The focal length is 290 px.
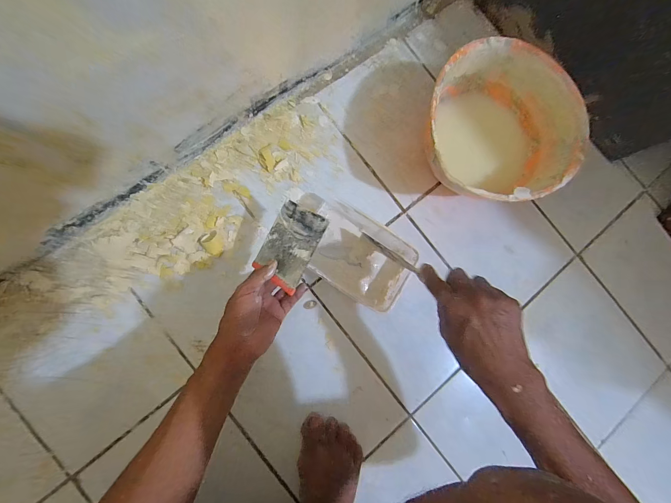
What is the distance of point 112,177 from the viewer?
0.374 meters

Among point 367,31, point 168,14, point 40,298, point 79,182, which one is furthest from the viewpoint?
point 367,31

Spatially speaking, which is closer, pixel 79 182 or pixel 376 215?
pixel 79 182

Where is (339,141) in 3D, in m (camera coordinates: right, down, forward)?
(0.006, -0.184, 0.482)

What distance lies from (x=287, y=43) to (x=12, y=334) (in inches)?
21.78

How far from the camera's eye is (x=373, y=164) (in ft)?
1.601

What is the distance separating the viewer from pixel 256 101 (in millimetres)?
437

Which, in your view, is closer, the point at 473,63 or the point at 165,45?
the point at 165,45

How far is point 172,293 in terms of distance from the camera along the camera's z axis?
0.425 m

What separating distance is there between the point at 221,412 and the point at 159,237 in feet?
0.892

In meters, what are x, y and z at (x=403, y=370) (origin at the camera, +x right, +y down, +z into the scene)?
(0.111, 0.196, 0.472)

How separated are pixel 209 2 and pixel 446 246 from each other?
1.432 feet

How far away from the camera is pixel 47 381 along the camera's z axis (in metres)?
0.398

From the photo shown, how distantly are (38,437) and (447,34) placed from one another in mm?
907

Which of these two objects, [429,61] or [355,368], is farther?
[429,61]

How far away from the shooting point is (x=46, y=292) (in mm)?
407

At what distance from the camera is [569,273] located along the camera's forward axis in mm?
517

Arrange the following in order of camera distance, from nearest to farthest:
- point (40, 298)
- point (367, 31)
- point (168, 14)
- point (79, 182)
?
point (168, 14) → point (79, 182) → point (40, 298) → point (367, 31)

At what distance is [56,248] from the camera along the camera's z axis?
407 mm

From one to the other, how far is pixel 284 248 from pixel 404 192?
23.7 centimetres

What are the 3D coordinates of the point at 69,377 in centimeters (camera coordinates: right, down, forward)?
(-37.2, 17.6, 40.1)

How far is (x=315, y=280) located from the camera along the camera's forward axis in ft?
1.493

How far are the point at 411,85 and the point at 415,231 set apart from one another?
0.260 metres
